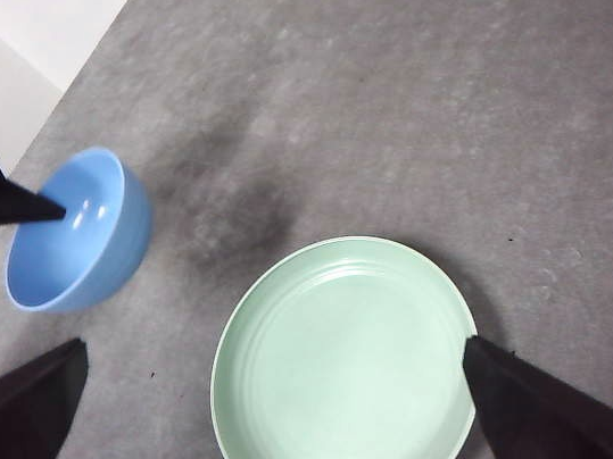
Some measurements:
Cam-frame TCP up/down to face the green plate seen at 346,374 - Down.
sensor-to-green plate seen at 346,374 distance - 36.5 centimeters.
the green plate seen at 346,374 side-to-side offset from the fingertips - 5.0 centimeters right.
